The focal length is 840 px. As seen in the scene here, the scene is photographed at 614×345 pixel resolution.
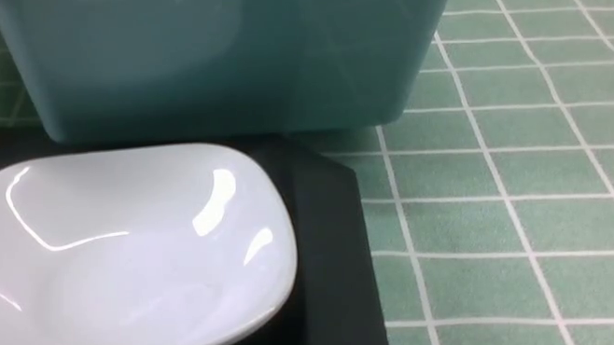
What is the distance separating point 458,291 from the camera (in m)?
0.336

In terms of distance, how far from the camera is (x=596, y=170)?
0.406 metres

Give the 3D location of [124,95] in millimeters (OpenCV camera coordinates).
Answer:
(-80, -34, 368)

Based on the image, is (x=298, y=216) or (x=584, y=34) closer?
(x=298, y=216)

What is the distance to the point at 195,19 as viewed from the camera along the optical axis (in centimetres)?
34.1

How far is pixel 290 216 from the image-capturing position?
33.1 cm

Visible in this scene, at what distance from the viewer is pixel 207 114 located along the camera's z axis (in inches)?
15.10

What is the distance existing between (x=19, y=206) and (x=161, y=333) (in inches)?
3.22

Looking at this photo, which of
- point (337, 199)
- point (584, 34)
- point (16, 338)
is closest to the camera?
point (16, 338)

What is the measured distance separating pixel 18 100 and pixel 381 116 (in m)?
0.200

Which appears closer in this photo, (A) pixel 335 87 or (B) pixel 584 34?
(A) pixel 335 87

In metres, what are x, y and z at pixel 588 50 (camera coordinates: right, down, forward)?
(0.161, -0.069, 0.505)

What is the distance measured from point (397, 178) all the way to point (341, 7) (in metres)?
0.090

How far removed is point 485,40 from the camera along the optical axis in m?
0.516

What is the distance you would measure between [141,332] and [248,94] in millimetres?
125

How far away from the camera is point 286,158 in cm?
36.3

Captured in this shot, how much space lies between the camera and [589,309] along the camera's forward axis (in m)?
0.329

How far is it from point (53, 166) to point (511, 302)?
0.626ft

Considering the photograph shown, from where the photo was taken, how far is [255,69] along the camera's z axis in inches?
14.45

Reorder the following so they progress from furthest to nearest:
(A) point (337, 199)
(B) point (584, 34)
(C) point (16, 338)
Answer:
(B) point (584, 34) → (A) point (337, 199) → (C) point (16, 338)

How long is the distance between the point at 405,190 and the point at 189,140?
10.2 centimetres

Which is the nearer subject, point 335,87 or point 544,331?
point 544,331

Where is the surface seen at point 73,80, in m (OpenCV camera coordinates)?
(-0.099, -0.039, 0.358)
